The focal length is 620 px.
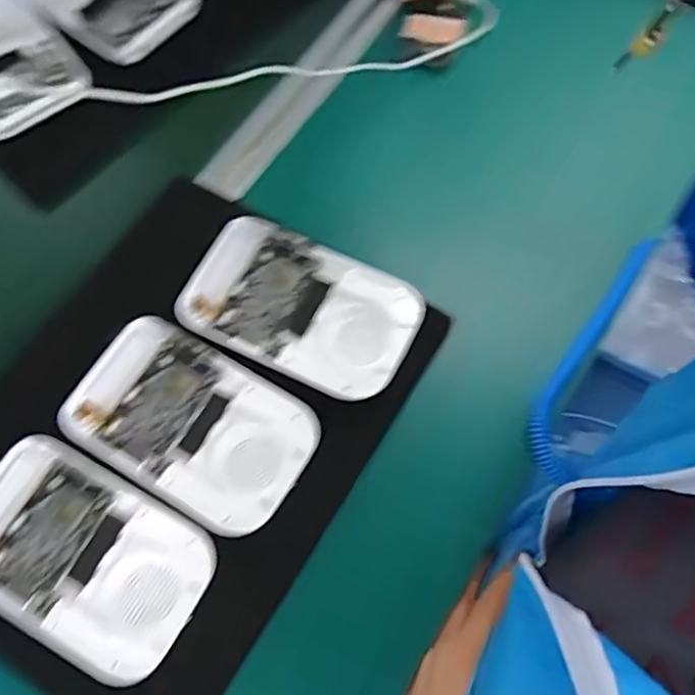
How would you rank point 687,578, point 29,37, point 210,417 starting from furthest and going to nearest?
point 29,37, point 210,417, point 687,578

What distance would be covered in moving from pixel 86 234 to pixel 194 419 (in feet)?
1.27

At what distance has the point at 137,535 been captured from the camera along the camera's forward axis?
0.38 m

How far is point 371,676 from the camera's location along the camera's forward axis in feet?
1.35

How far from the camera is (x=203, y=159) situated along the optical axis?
0.67m

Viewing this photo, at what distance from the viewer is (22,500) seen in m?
0.38

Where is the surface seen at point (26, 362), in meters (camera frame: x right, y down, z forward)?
(-0.381, 0.019, 0.712)

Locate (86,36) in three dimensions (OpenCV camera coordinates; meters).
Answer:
(-0.228, -0.267, 0.550)

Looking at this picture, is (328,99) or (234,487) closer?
(234,487)

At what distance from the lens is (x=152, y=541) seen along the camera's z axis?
0.37m

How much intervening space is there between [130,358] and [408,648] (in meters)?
0.28

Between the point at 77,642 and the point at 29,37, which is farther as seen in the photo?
the point at 29,37

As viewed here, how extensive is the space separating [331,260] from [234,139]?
0.26 meters

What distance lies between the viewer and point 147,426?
0.41 meters

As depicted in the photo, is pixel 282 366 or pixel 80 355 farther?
pixel 80 355

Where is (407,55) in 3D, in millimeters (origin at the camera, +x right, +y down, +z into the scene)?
(49, -247, 557)

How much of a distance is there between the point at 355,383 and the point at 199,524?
136mm

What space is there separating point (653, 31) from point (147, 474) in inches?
14.05

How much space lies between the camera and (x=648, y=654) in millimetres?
214

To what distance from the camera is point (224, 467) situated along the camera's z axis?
0.40 meters

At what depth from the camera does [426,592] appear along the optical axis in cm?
44.0

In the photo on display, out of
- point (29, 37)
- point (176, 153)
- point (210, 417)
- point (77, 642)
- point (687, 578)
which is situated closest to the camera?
point (687, 578)

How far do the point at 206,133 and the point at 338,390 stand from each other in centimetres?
36.6
